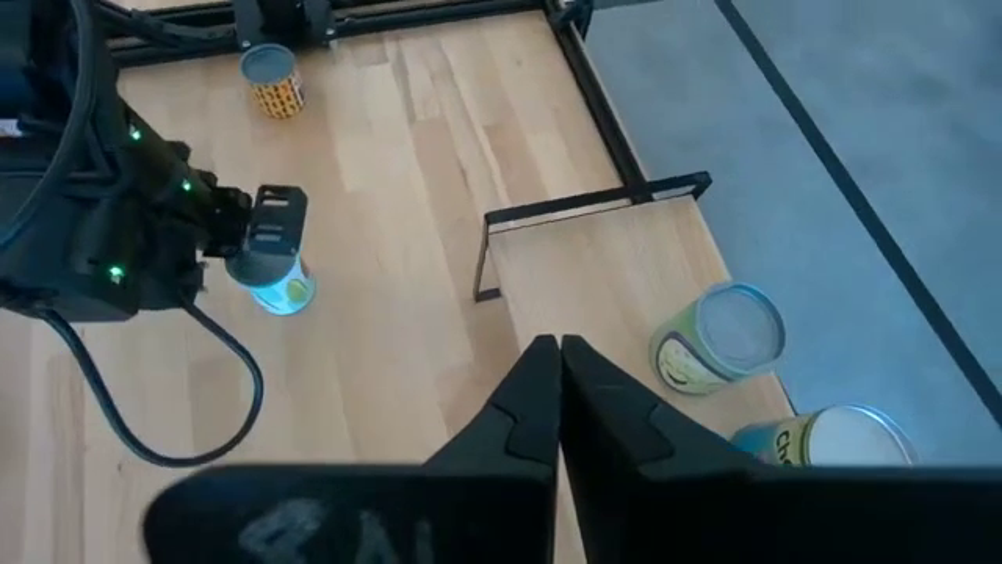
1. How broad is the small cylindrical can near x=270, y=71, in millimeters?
57 millimeters
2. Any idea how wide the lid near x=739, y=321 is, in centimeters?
5.8 centimeters
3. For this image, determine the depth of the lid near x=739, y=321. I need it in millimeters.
334 millimeters
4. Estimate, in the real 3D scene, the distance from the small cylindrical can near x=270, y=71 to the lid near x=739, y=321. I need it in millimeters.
577 millimeters
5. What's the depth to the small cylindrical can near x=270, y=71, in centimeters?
60.0 centimeters
